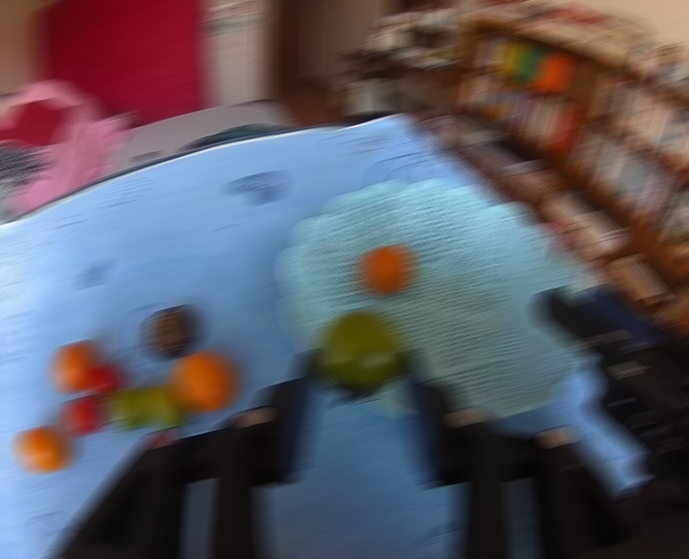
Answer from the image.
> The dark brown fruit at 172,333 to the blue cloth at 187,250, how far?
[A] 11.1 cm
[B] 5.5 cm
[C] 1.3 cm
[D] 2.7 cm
A
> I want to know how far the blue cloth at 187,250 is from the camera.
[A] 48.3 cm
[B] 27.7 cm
B
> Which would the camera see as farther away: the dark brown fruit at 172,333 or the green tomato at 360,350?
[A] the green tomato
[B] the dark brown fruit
B
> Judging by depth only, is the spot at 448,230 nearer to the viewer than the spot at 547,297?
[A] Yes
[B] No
B
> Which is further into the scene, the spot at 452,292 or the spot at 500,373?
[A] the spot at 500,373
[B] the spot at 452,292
B
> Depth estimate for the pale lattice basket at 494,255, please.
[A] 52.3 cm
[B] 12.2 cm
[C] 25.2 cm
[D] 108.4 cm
C
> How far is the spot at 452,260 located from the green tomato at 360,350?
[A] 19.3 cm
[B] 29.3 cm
A
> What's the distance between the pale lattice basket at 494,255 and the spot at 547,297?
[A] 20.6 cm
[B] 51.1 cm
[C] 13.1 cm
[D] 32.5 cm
C
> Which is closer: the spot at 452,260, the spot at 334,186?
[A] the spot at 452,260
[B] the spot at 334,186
A
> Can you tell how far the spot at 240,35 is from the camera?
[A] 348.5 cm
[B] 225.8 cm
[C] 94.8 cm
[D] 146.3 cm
B
